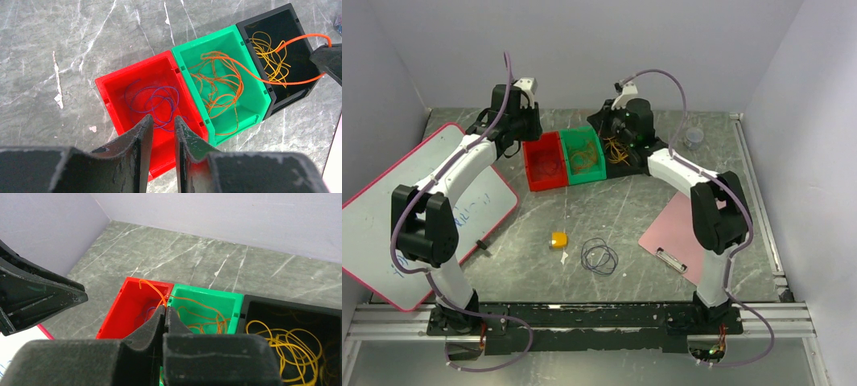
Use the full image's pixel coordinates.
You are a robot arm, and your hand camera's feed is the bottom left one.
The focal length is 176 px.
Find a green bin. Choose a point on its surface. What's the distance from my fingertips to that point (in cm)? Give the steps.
Where the fingertips would meet: pixel (167, 310), depth: about 14.9 cm
Green bin: pixel (230, 299), depth: about 27.1 cm
Forward = object depth - fingertip depth = 27.1 - 14.9 = 12.2 cm
Right of the fingertips: about 9.2 cm
Down from the fingertips: about -0.2 cm
Total distance = sqrt(forward^2 + right^2 + down^2) = sqrt(12.2^2 + 9.2^2 + (-0.2)^2) = 15.3 cm
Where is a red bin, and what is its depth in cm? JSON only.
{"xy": [121, 314], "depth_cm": 36.8}
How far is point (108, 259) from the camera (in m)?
0.570
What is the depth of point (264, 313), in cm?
26.7
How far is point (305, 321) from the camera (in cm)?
24.4
